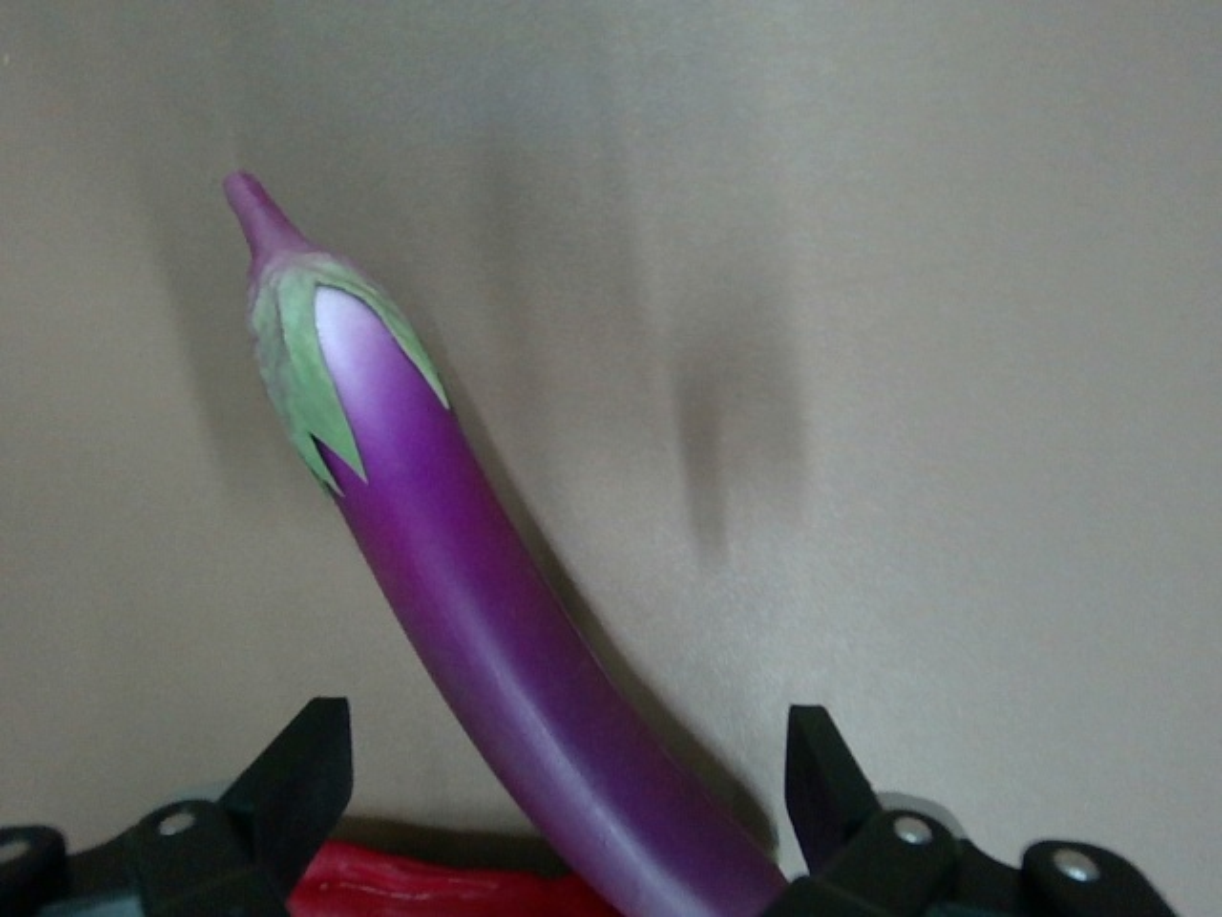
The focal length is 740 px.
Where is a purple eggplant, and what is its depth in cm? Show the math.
Position in the image: (634, 822)
Opposite edges: (395, 612), (515, 531)
Size in pixels = sqrt((515 - 395)**2 + (612 - 531)**2) = 145 px
Physical size ~ 3.2 cm
Depth = focal length * physical size / size in pixels = 740 * 3.2 / 145 = 16.3 cm
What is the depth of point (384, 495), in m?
0.16
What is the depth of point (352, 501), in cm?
15.9
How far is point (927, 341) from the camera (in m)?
0.19
